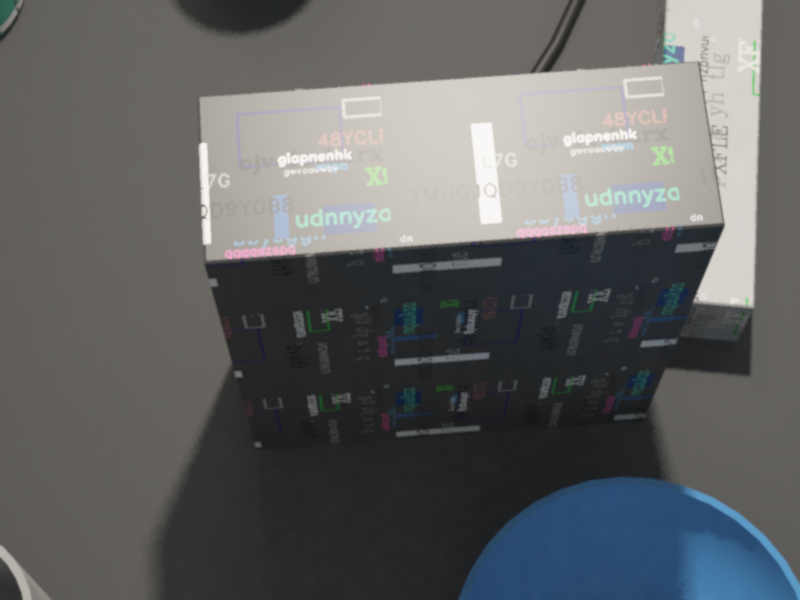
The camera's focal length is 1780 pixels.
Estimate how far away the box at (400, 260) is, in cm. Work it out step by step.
True size ≈ 16.8 cm
Opposite edges: (207, 274), (719, 238)
Size in pixels = √((719 − 207)² + (274 − 238)²) = 513 px
Depth = focal length × true size / size in pixels = 1780 × 16.8 / 513 = 58.3 cm
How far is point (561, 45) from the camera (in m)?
0.832
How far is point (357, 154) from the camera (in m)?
0.582
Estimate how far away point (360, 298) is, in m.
0.608
